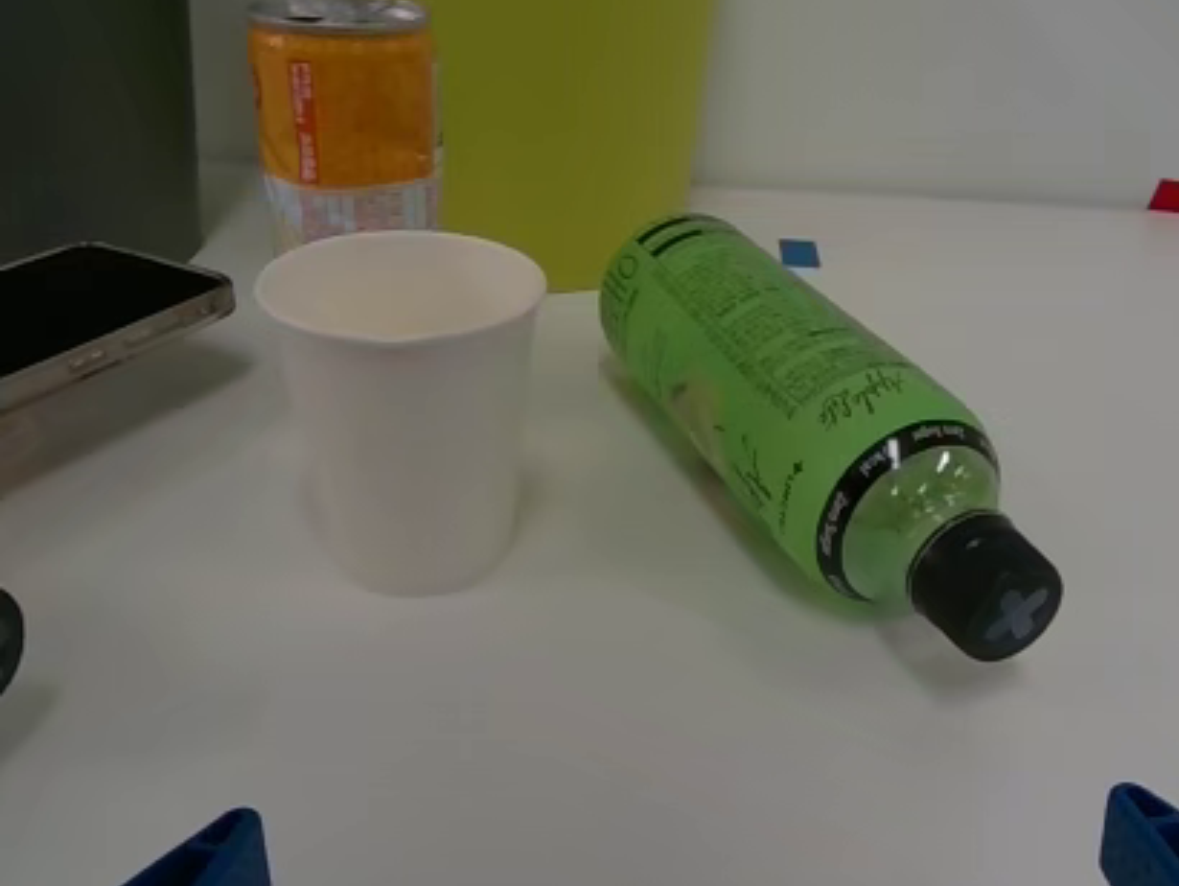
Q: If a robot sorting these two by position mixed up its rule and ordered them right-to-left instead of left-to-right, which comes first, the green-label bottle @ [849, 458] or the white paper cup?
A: the green-label bottle
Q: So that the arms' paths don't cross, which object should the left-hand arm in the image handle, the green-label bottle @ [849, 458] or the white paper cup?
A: the white paper cup
